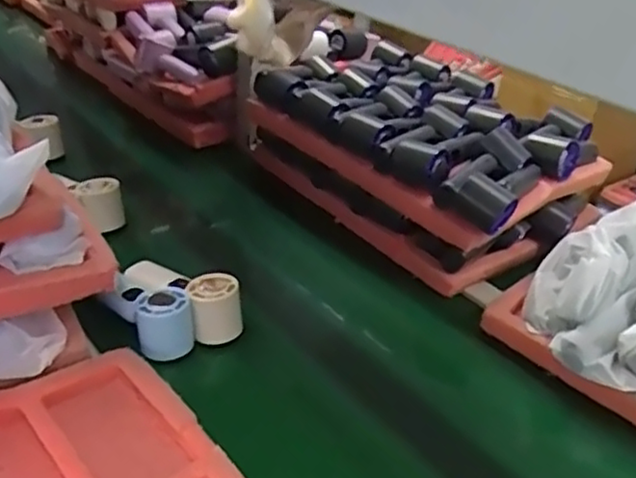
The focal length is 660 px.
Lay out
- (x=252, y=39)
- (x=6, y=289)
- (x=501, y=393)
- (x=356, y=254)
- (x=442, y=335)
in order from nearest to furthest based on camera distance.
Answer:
1. (x=252, y=39)
2. (x=6, y=289)
3. (x=501, y=393)
4. (x=442, y=335)
5. (x=356, y=254)

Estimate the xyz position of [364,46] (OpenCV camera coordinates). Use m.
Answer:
(0.091, -0.373, 1.274)

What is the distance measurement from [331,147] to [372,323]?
25.7cm

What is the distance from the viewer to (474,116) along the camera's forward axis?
3.063ft

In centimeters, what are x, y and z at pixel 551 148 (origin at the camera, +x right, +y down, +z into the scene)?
(30.8, -11.9, 86.5)

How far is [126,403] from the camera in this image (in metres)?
0.60

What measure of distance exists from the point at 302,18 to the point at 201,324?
0.42 meters

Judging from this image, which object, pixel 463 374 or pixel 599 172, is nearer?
pixel 463 374

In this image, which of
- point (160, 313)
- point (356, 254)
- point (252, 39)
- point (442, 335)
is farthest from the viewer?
point (356, 254)

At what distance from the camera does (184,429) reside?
22.10 inches

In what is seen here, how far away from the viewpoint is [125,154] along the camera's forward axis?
1.46m

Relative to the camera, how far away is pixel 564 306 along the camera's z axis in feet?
2.22

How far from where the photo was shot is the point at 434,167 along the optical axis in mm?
796

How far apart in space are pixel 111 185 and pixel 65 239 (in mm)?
263

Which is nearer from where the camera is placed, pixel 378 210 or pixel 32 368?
pixel 32 368

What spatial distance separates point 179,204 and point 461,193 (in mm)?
945

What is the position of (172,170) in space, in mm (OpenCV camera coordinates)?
(-328, -155, 1479)

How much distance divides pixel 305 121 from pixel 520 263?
360 mm

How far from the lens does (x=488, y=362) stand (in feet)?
2.59

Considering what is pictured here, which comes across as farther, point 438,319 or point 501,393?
point 438,319

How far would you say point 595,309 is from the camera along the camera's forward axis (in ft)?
2.22

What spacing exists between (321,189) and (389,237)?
0.13m

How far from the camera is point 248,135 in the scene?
3.662 ft
